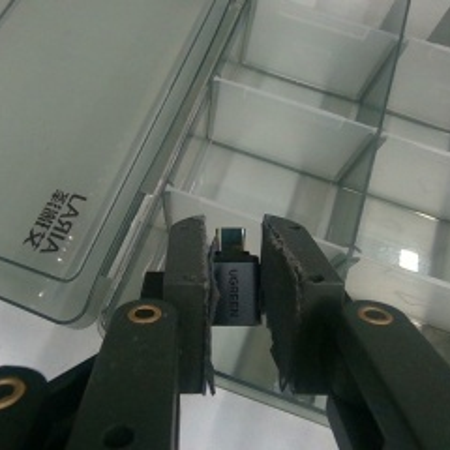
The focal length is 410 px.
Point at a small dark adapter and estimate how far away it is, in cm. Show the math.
Position in the image: (235, 265)
Edge pixels: (234, 229), (237, 324)
Size in the image = √((237 − 234)² + (324 − 229)²) = 95 px
True size ≈ 2.2 cm
Distance = focal length × true size / size in the image = 410 × 2.2 / 95 = 9.5 cm
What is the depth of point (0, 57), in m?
0.20
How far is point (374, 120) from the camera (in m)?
0.16
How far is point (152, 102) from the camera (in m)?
0.19
